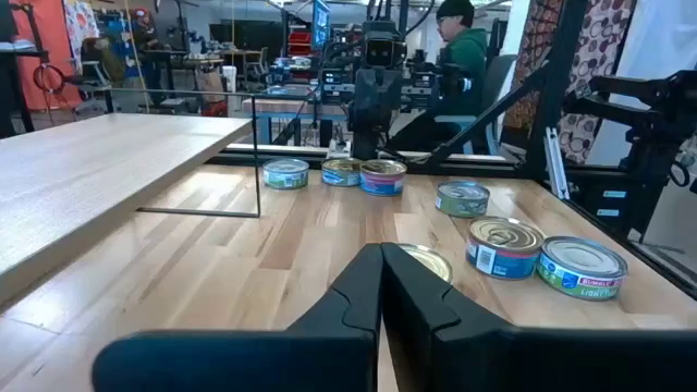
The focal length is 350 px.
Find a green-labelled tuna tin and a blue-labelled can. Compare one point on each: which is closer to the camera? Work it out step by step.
Green-labelled tuna tin: pixel (582, 268), depth ≈ 37.5 cm
Blue-labelled can: pixel (383, 172), depth ≈ 65.2 cm
Depths: 37.5 < 65.2
Closer: green-labelled tuna tin
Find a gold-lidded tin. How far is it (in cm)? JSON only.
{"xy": [504, 241], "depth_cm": 40.7}
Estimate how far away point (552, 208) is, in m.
0.606
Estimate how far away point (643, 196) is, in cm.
74.1
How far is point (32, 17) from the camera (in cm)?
345.6
